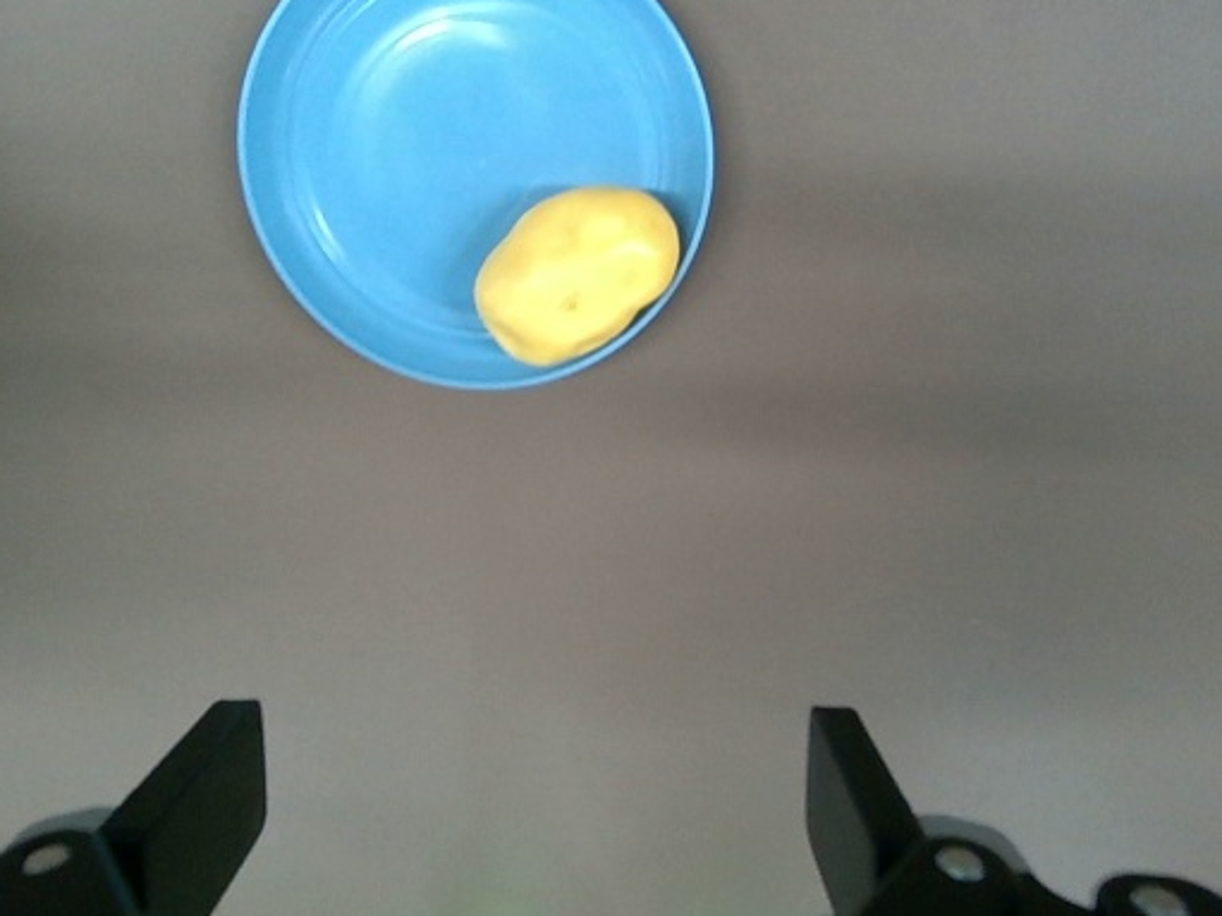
From the viewpoint of someone looking out from the camera, is the light-blue plate located at column 412, row 123 on their right or left? left
Counting pixel columns from the left edge, does the light-blue plate located at column 412, row 123 come after the middle column? no
A snug case is made for the light-blue plate located at column 412, row 123 and another for the yellow-orange potato located at column 577, row 273. Which case should the gripper reach for to store the light-blue plate located at column 412, row 123, the bigger box or the smaller box? the bigger box
